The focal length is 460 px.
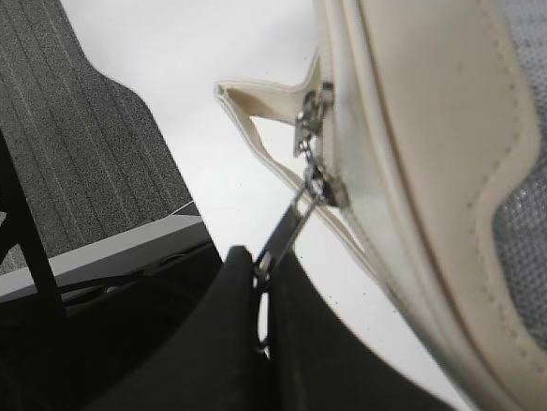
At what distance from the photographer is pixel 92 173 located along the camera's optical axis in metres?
1.15

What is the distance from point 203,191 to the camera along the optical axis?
25.6cm

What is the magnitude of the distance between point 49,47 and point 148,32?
112.9 centimetres

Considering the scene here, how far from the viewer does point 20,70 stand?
4.109 feet

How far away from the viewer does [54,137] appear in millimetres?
1192

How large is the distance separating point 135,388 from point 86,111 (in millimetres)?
1221

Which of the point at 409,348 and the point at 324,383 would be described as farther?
the point at 409,348

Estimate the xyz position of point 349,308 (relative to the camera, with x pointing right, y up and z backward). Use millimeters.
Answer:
(37, -49, -225)

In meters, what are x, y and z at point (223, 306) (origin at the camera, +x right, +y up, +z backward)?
(-0.010, -0.019, -0.088)

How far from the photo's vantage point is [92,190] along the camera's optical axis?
3.745 ft

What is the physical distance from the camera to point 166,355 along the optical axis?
0.07m

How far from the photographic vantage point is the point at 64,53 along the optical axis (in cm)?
120.5

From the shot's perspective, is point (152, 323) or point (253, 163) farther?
point (152, 323)

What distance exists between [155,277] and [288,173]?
38.3 cm

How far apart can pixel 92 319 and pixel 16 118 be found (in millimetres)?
991

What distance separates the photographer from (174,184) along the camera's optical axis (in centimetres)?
106.5

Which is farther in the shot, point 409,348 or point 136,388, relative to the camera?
point 409,348
